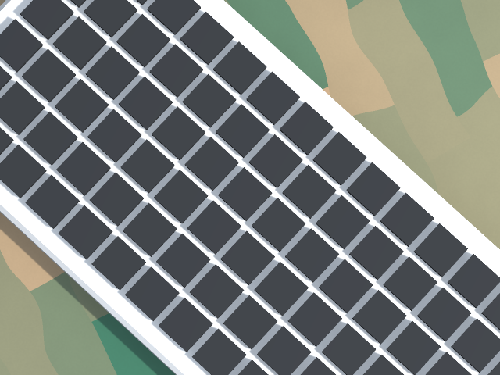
From the lens, the surface at <133, 365> is about 96.9 cm away.
The direct distance between the surface at <281, 143> and the surface at <133, 365> works out to 11.2 cm.
The distance between the lens and the surface at <110, 271> is 95.8 cm.
The actual distance between the surface at <110, 271> and the surface at <43, 96> is close to 8.0 cm.
The surface at <237, 317> has a depth from the camera of 95.5 cm.
From the look of it, the surface at <493, 308> is 95.6 cm from the camera.
Measured point to point, the surface at <493, 308> and the surface at <345, 362> are 6.5 cm apart.
